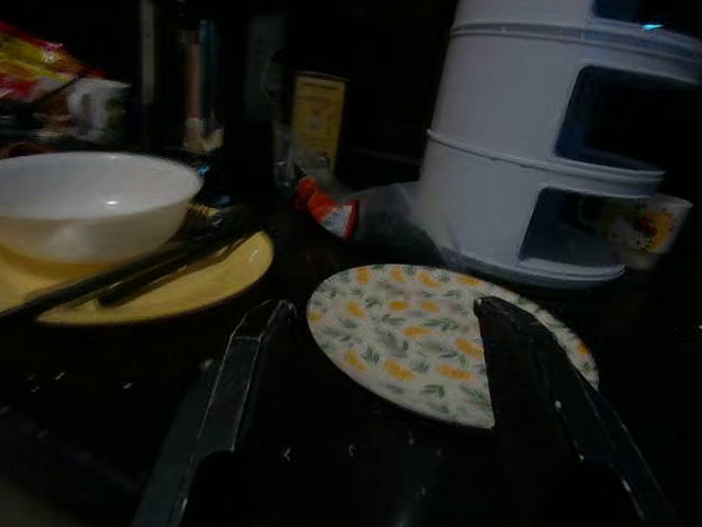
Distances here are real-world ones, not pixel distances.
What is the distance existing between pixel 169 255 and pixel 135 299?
46 millimetres

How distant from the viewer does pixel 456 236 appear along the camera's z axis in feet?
1.504

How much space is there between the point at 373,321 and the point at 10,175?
292 millimetres

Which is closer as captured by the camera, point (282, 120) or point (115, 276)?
point (115, 276)

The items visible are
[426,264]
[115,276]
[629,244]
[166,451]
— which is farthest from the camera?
[629,244]

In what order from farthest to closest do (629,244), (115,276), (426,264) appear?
1. (629,244)
2. (426,264)
3. (115,276)

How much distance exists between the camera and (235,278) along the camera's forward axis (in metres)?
0.334

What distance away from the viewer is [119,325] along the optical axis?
256mm

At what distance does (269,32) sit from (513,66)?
10.83 inches

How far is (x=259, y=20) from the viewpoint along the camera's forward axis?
0.497 meters

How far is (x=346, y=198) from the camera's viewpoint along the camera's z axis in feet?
1.522

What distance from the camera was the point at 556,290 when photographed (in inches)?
17.12

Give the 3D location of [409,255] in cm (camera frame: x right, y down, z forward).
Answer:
(5.4, -0.8, 42.8)

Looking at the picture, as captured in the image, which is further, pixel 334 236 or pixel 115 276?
pixel 334 236

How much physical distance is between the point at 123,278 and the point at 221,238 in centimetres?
9.5

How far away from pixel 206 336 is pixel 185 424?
224 millimetres

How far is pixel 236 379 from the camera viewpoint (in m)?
0.075

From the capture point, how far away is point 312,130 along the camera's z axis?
23.91 inches

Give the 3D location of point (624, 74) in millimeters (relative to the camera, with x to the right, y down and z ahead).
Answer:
(232, -161, 386)

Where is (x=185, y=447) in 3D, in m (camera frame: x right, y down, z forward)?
(-0.024, 0.026, 0.066)

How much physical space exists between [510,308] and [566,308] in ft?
1.117

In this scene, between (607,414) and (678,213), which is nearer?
(607,414)

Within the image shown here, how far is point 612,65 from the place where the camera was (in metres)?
0.368
